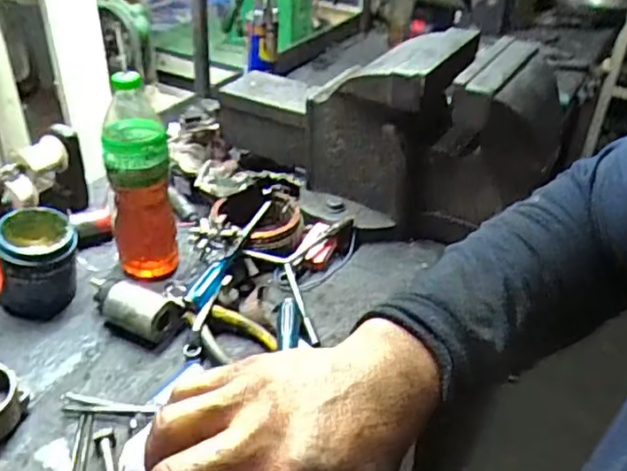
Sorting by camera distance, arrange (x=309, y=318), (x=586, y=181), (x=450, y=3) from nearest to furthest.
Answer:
(x=586, y=181) < (x=309, y=318) < (x=450, y=3)

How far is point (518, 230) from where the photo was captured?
1.382ft

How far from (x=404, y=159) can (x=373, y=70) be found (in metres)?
0.130

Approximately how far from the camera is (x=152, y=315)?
739mm

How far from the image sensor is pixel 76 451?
0.630m

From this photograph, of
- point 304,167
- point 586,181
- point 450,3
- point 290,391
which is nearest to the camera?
point 290,391

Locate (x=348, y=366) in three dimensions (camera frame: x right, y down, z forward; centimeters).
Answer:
(1.8, 6.9, 33.3)

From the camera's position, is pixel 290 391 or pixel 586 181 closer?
pixel 290 391

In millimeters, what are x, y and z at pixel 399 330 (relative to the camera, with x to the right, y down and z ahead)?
(48, 53, 351)

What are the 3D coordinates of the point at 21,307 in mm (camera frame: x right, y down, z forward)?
(-343, 85, 742)

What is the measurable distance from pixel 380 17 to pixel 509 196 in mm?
1188

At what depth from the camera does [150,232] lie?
2.829 ft

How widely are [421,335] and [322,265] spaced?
54.0 cm

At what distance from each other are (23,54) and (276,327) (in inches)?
58.79

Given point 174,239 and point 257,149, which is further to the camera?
point 257,149

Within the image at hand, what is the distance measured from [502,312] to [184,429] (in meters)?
0.196

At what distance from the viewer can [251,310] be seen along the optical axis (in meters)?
0.794

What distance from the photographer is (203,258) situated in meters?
0.805

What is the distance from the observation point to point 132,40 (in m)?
1.204

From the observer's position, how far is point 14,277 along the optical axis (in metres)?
0.723

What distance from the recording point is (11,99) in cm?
115.0

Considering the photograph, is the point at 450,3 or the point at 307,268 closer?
the point at 307,268

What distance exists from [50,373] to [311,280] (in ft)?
1.135
